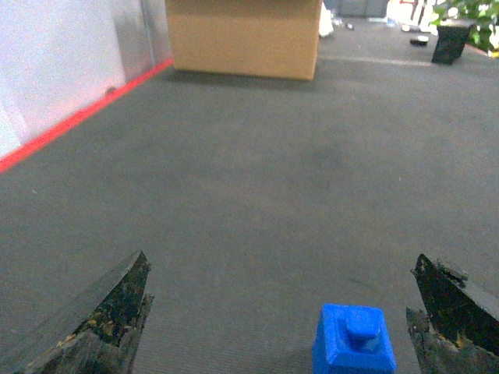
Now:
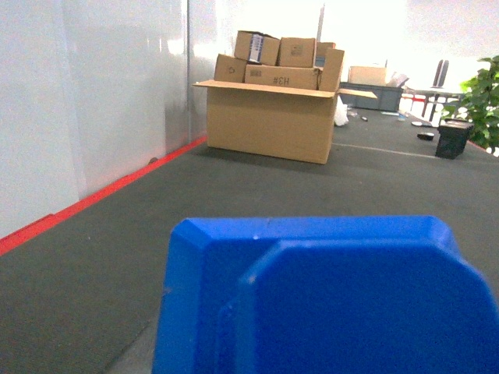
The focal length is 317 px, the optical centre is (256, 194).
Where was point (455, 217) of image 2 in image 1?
[462, 129]
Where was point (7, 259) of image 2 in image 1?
out of view
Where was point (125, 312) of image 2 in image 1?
[86, 280]
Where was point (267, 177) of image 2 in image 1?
[247, 99]
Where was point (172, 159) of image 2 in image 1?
[134, 87]
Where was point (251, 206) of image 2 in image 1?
[231, 135]
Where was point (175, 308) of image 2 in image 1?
on the gripper
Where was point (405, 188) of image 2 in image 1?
[403, 101]
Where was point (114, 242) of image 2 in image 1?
[67, 194]
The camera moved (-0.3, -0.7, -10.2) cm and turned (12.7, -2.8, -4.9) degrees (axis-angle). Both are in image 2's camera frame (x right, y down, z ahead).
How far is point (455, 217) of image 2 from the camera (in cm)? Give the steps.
In image 1: (462, 129)
Lens distortion: small
With the camera's turn undone = (462, 129) rotated by (-12.7, 2.8, 4.9) degrees = (483, 218)
Shift in x = 483 - 455 = 28 px
Pixels from centre = 483 - 256 = 227 px
Depth = (focal length × move right - pixels from centre × move ahead) / shift = (317 × (-0.3) - 227 × (-10.2)) / 28 = (-95.1 - (-2315.4)) / 28 = 2220.3 / 28 = 79.3 cm
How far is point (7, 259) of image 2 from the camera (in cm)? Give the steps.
In image 1: out of view, so can't triangulate
Depth ≈ 51.3 cm
